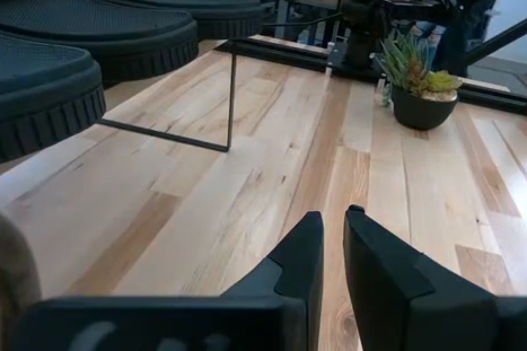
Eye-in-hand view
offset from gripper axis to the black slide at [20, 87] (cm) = left 10 and up 4
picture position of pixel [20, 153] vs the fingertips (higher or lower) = higher
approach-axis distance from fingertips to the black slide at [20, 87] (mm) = 24
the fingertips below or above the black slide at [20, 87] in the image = below
